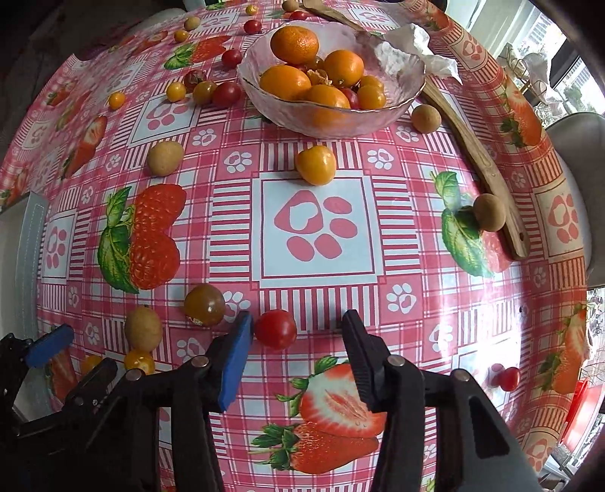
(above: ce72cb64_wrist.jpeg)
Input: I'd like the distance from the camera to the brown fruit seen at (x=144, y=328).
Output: 0.106 m.
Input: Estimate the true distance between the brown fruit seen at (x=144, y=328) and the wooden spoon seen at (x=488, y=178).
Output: 0.264 m.
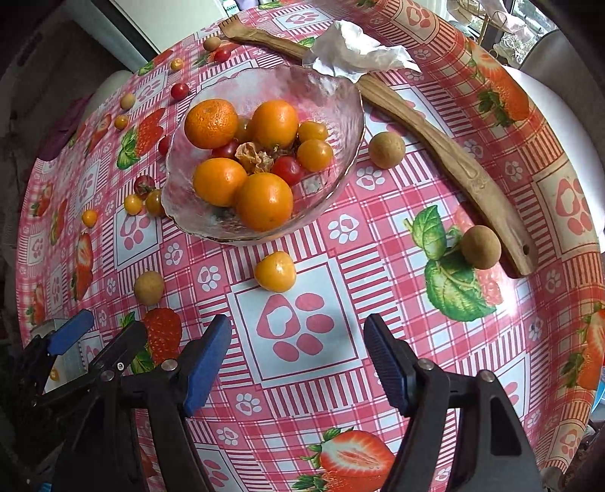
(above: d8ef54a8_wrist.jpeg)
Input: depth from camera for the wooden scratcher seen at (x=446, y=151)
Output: 0.127 m.
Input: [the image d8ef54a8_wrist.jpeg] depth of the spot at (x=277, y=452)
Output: 0.127 m.
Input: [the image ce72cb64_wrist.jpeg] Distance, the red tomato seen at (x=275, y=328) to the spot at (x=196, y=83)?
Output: 0.209 m.
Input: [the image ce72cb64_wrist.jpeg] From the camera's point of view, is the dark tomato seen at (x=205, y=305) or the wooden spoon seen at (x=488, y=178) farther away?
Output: The wooden spoon.
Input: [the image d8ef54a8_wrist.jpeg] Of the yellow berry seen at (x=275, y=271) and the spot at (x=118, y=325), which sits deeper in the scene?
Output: The spot at (x=118, y=325).
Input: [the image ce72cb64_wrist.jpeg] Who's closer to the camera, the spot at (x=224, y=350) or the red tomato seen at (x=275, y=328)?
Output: The spot at (x=224, y=350).
